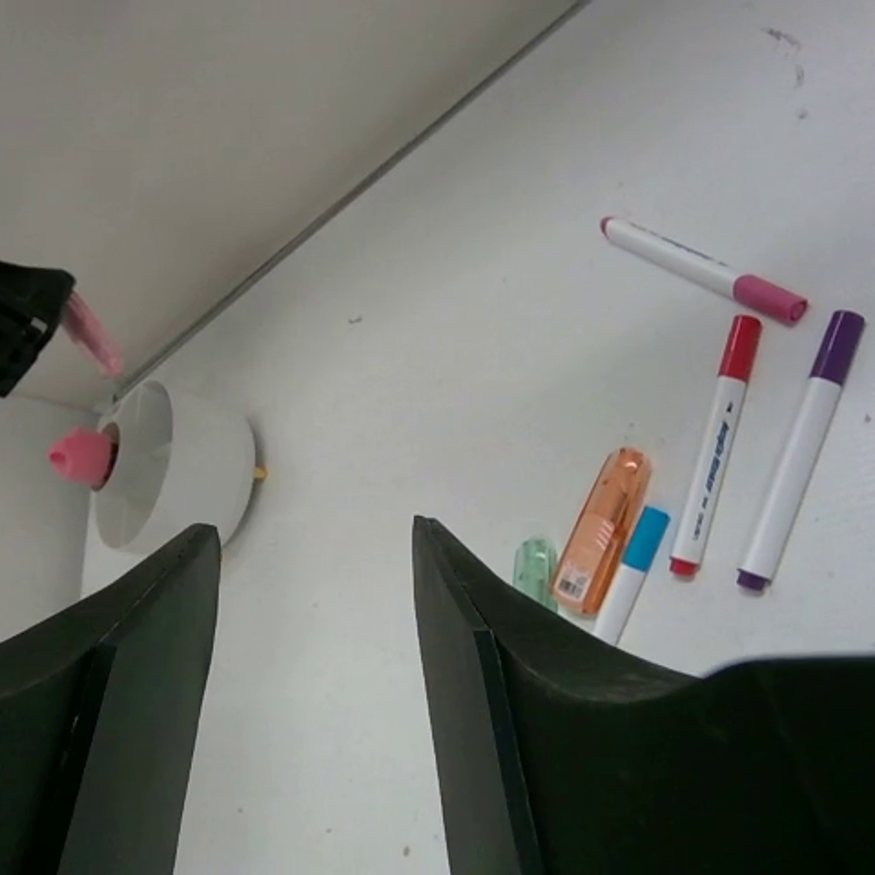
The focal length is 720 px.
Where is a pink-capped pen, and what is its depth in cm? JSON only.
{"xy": [702, 272], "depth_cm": 35.1}
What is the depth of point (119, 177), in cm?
63.4
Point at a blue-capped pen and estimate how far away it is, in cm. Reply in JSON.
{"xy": [633, 566], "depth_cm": 34.4}
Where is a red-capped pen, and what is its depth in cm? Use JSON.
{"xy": [719, 447], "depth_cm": 32.7}
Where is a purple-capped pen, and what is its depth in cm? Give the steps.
Pixel: (797, 447)
Endpoints: (751, 589), (852, 311)
Apparent span = √((852 − 751)² + (589 − 311)²) = 296 px
True span ≈ 12.3 cm
Depth = focal length × true span ÷ apparent span = 720 × 12.3 ÷ 296 = 29.9 cm
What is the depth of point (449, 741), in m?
0.103
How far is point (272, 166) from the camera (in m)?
0.633
